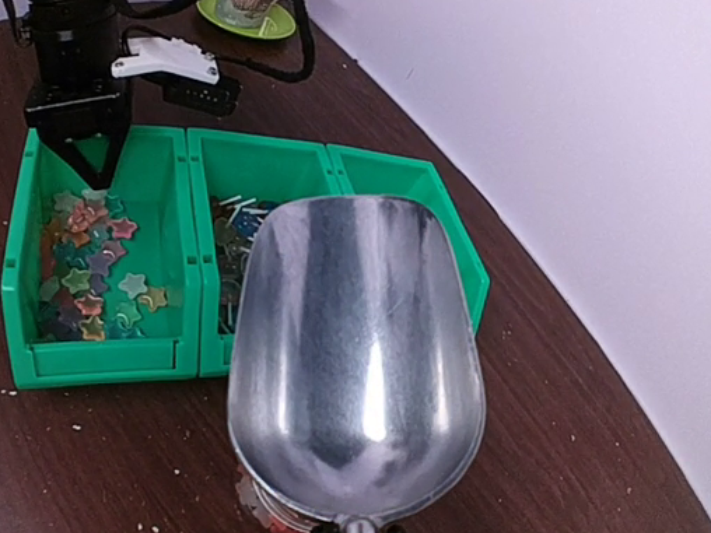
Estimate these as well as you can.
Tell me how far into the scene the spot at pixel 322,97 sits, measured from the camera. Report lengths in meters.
0.596 m

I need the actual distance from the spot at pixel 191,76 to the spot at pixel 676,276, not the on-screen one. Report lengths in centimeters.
55.9 cm

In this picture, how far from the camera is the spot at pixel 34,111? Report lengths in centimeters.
22.8 cm

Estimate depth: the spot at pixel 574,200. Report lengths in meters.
0.563 m

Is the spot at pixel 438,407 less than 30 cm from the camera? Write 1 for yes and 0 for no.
1

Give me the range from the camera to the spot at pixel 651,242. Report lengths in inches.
19.9 in

